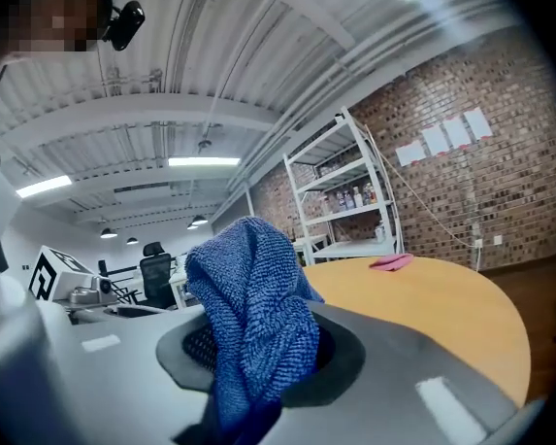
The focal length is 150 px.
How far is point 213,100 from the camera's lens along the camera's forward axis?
51.66 inches

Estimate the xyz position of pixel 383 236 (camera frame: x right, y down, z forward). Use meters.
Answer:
(1.128, 0.143, 1.393)

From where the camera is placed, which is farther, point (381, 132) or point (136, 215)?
point (136, 215)

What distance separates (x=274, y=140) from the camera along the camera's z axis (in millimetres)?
2444

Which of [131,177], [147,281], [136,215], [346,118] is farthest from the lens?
[136,215]

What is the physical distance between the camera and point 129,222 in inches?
134.14

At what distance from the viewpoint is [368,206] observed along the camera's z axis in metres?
1.25

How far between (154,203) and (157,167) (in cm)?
164.3

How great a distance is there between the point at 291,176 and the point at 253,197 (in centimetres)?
220.3

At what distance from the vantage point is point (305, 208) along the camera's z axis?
2.67 meters

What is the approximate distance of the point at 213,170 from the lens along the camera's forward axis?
10.757ft

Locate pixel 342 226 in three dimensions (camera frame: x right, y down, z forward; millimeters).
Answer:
(976, 64, 2157)

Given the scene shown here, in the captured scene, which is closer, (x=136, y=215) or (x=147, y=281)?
(x=147, y=281)

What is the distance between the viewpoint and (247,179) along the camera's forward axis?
156.28 inches

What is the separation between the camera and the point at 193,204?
14.546 ft

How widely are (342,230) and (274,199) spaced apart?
5.588ft

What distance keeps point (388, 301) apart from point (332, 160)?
7.089ft

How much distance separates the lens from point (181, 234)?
4.41 m

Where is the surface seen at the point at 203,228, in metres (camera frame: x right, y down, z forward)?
(-2.689, 0.222, 4.870)

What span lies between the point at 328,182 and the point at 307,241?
798 mm

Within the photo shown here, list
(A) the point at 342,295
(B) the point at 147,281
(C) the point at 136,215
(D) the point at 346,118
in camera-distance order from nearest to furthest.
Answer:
(A) the point at 342,295, (D) the point at 346,118, (B) the point at 147,281, (C) the point at 136,215

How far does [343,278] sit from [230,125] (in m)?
2.81

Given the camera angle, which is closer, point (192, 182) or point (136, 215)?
point (192, 182)
